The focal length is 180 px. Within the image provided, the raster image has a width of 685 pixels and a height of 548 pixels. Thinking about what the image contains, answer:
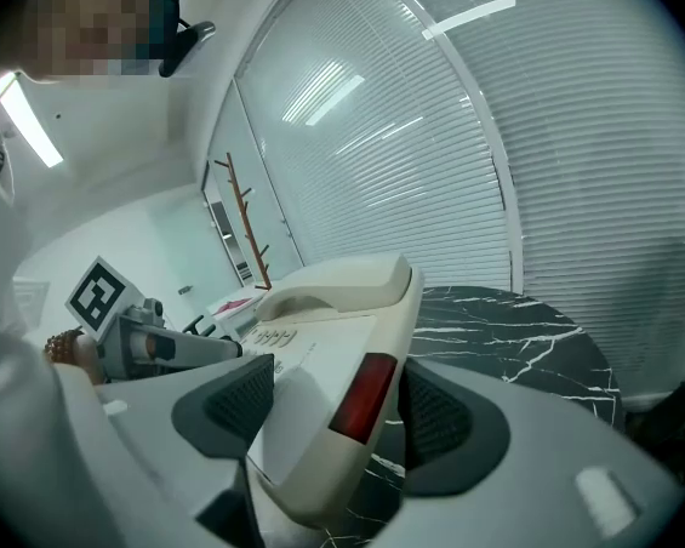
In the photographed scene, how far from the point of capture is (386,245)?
2.493 feet

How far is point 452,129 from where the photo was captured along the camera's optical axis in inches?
16.51

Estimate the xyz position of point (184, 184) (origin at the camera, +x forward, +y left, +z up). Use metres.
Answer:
(2.270, 2.605, 1.476)

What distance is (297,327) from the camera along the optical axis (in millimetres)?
119

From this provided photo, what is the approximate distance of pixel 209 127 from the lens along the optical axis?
4.422ft

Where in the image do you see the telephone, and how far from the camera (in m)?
[315,378], 0.082 m

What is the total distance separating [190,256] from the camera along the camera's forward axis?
7.809ft

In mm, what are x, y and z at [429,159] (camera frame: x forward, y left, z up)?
(510, -288, 376)

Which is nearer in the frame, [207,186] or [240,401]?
[240,401]

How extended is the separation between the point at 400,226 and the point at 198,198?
10.963 feet

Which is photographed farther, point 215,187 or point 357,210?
point 215,187

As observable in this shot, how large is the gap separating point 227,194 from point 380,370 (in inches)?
87.98

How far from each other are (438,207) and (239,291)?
1999 mm

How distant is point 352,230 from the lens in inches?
33.26

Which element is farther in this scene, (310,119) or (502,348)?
(310,119)

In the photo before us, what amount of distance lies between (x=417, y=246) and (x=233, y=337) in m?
1.330

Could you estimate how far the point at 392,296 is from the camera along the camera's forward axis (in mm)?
96

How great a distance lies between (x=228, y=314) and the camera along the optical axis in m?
1.175
